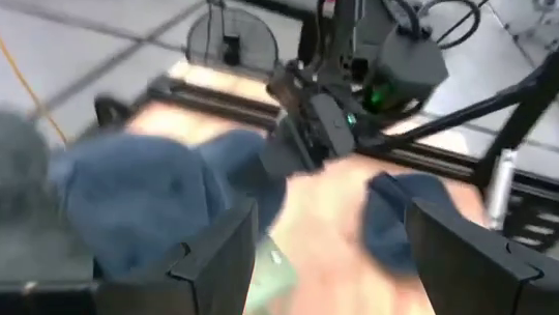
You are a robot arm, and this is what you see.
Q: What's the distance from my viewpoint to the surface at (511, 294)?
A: Approximately 0.059 metres
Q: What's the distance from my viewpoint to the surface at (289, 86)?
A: Approximately 0.341 metres
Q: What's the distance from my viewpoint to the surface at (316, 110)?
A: Approximately 0.274 metres
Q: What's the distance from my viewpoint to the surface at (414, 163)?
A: Approximately 0.704 metres
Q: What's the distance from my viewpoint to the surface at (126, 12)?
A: Approximately 3.154 metres
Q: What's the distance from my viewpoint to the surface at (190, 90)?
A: Approximately 0.783 metres
